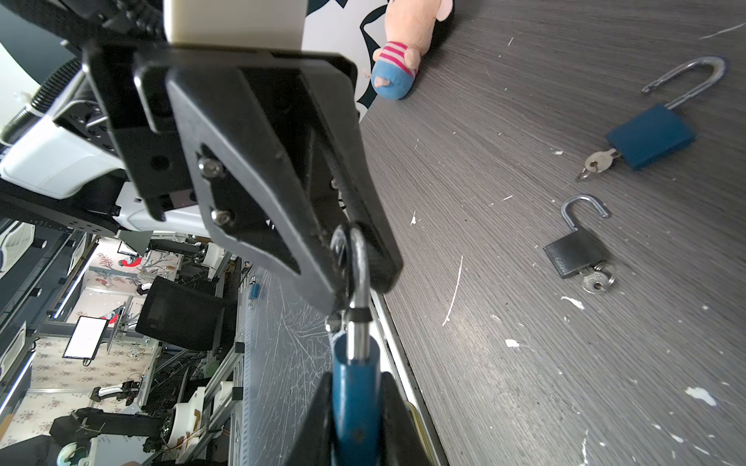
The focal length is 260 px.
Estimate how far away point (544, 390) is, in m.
0.213
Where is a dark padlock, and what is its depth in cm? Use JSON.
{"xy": [576, 251], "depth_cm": 21.2}
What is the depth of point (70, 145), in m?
0.232
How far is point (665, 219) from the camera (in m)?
0.188
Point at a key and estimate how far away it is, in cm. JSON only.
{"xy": [599, 160], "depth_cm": 22.2}
